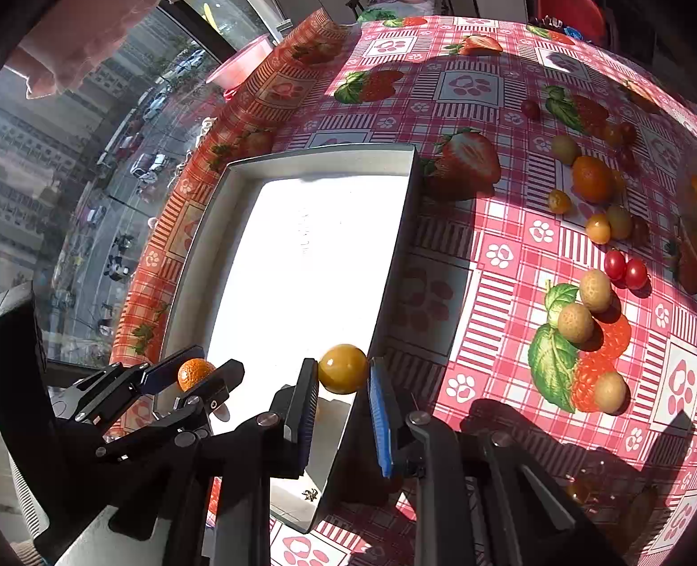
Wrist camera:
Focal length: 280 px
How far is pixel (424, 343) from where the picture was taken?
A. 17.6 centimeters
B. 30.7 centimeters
A. 17.6 centimeters
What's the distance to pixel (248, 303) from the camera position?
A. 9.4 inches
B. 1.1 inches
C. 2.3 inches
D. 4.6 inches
A. 9.4 inches
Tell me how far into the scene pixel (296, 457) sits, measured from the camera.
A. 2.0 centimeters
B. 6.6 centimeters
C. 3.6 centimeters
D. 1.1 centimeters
B. 6.6 centimeters
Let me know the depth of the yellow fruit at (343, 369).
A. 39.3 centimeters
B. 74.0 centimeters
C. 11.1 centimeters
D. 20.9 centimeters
C. 11.1 centimeters
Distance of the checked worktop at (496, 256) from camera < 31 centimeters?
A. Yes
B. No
A. Yes
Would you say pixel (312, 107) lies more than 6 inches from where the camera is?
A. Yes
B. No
A. Yes
